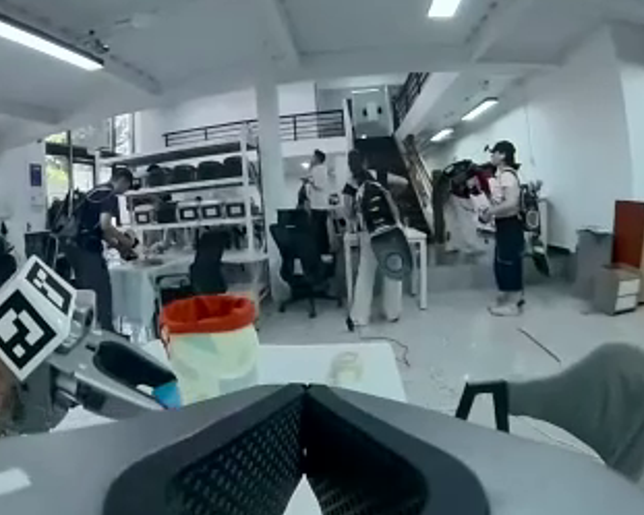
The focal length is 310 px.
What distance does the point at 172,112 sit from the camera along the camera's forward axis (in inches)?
188.72

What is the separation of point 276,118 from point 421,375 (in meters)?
3.144

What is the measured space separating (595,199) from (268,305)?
13.031 feet

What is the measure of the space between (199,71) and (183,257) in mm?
2407

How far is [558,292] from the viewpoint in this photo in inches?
123.10

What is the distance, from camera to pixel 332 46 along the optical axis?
3166mm

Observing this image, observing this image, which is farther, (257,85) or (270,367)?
(257,85)

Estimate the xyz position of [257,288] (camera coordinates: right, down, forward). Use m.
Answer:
(-0.720, 0.354, 3.483)

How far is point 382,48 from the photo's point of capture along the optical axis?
3.208 m

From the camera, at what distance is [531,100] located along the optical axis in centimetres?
377.9

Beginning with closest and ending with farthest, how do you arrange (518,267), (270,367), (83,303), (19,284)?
(19,284) < (83,303) < (270,367) < (518,267)

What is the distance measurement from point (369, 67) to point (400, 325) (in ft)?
9.477

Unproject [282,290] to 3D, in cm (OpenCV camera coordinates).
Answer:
(-46.7, 39.7, 371.5)

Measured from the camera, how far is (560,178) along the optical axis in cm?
347.5

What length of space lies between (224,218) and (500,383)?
3149mm

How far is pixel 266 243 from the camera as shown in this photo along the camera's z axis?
373.5cm

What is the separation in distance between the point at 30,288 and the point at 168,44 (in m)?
3.609

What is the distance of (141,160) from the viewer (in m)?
3.415

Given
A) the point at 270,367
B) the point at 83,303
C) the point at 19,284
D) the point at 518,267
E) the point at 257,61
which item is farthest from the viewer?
the point at 257,61

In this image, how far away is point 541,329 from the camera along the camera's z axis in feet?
7.774

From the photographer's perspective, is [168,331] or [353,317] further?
[353,317]

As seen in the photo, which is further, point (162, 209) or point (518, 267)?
point (162, 209)

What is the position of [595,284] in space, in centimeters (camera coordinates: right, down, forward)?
(269.3, 31.2, 257.7)
